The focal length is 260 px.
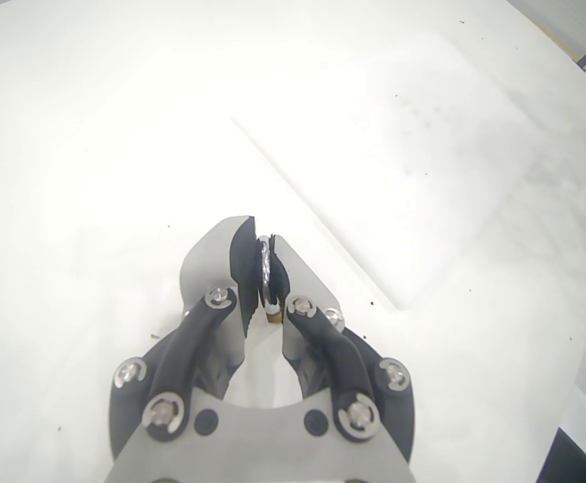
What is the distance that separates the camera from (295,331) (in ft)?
0.28

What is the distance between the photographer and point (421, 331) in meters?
0.19

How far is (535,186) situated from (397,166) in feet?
0.54

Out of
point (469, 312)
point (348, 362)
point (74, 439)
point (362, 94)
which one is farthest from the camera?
point (362, 94)

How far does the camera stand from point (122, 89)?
7.51 inches

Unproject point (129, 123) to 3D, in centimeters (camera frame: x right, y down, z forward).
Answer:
(-12.3, -9.0, 18.3)

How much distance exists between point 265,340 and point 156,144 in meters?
0.16

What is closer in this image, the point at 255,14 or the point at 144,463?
the point at 144,463

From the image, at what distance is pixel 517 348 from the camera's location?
0.20 m

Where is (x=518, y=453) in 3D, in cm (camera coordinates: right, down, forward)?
(15.7, 14.7, 17.5)

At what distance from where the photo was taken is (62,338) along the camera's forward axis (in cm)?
12.8

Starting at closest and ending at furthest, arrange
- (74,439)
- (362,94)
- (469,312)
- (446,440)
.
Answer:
(74,439) < (446,440) < (469,312) < (362,94)

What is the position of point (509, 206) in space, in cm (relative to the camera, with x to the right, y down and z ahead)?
(19.9, -3.2, 25.0)

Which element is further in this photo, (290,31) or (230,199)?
(290,31)

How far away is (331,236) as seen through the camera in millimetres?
192

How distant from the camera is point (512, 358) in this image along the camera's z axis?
0.20 metres

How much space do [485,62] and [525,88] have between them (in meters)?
0.07

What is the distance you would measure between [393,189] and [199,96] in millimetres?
177

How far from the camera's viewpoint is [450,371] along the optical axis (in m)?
0.18

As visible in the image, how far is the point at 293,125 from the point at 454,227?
6.15 inches

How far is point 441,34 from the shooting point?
0.34m

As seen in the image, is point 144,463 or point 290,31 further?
point 290,31

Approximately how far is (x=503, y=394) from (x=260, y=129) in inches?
10.51
